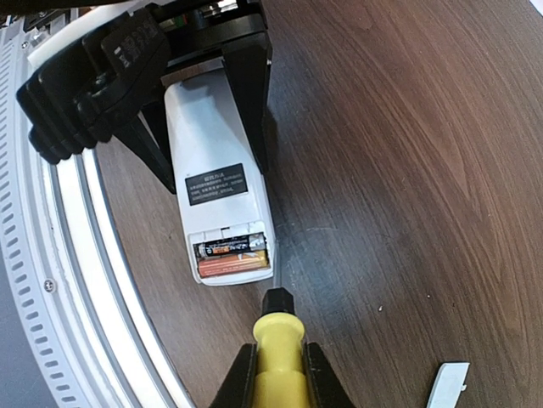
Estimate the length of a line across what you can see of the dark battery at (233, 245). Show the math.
Real size ≈ 4.2 cm
Edges: (196, 252), (265, 240)
Size in pixels = √((265 - 196)² + (252 - 240)²) = 70 px
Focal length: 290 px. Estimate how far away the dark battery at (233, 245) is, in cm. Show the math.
Depth = focal length · real size / size in pixels = 290 · 4.2 / 70 = 17.4 cm
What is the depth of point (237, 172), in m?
0.16
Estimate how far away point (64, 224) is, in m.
0.19
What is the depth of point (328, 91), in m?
0.22
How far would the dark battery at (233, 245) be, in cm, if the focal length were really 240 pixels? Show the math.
Depth = focal length · real size / size in pixels = 240 · 4.2 / 70 = 14.4 cm
